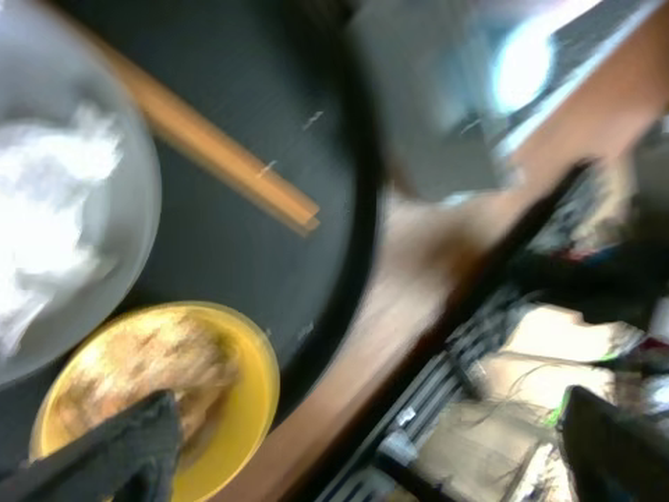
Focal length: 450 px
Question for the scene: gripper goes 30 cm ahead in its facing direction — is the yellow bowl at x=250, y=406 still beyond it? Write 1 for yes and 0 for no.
0
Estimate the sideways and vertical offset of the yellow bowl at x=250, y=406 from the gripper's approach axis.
The gripper should go 7.9 cm to the left and 14.3 cm down.
